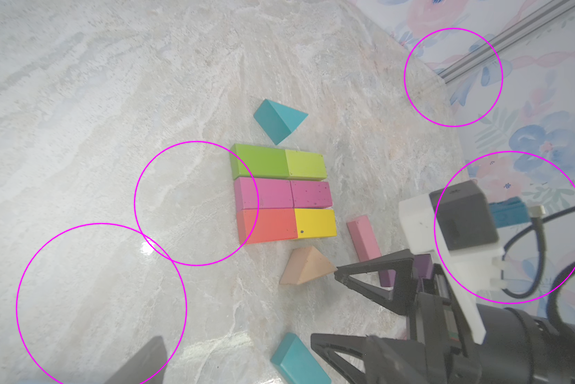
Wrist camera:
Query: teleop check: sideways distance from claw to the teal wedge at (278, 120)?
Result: Right by 0.5 inches.
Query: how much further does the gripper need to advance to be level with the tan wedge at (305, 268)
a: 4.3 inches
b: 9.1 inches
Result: a: 4.3 inches
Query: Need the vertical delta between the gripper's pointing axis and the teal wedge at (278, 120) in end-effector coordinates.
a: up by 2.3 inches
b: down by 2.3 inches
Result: a: up by 2.3 inches
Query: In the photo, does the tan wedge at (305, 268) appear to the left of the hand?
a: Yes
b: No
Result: b: No
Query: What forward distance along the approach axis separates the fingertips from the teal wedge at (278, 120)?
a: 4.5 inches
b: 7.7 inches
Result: b: 7.7 inches
